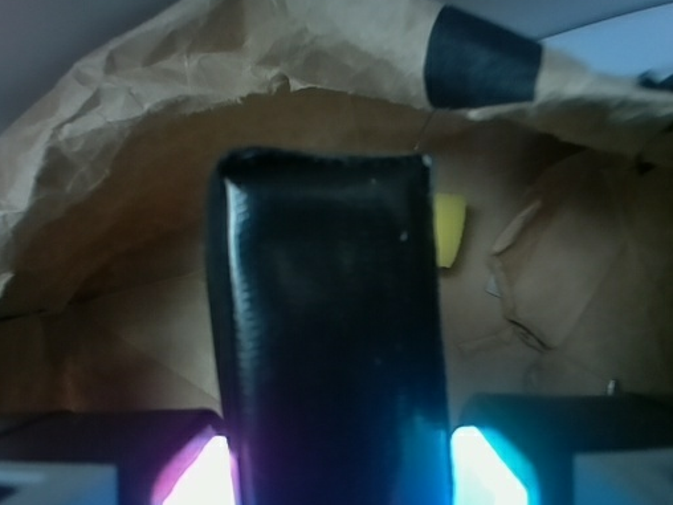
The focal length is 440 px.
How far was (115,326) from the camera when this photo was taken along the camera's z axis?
0.197 metres

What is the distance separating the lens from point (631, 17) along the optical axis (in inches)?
6.83

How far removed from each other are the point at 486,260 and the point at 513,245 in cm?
1.3

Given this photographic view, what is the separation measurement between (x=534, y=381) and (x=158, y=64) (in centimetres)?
16.9

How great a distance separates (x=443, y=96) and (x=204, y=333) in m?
0.151

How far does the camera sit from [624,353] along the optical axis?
0.546 ft

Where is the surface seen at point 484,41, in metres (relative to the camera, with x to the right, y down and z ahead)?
(0.025, -0.035, 0.074)

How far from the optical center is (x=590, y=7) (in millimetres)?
169

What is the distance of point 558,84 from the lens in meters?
0.067

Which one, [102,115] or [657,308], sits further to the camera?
[657,308]

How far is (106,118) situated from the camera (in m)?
0.095

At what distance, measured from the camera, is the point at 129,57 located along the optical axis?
0.098 meters

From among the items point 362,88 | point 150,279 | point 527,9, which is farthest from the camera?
point 150,279

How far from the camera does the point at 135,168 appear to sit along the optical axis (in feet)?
0.469

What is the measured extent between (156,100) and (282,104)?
6.0 centimetres

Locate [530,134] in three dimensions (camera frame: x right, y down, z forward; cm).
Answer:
(7.6, -4.7, 17.4)

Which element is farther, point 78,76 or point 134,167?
point 134,167

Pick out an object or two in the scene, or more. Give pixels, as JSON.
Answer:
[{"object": "black box", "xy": [321, 371]}]
